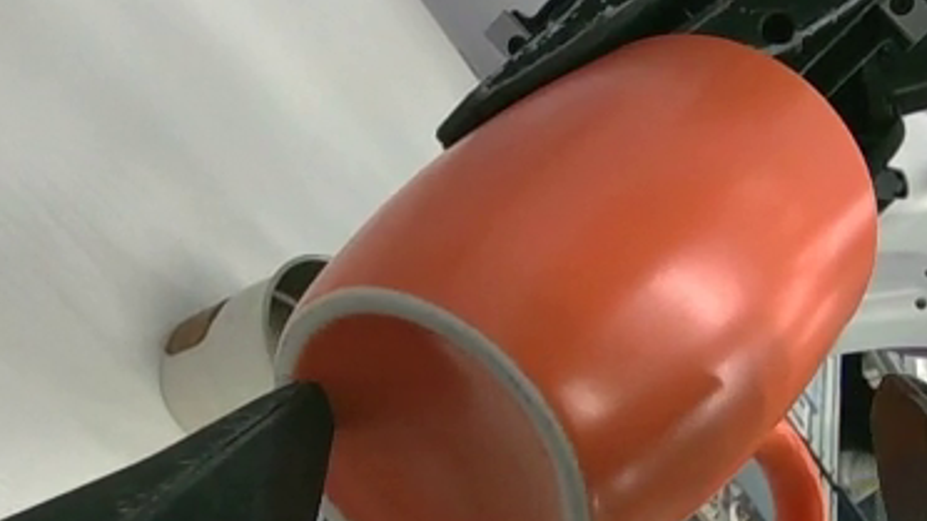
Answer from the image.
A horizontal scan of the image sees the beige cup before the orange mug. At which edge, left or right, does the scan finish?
right

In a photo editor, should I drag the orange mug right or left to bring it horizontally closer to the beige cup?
left

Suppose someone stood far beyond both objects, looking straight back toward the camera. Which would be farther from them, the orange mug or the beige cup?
the orange mug

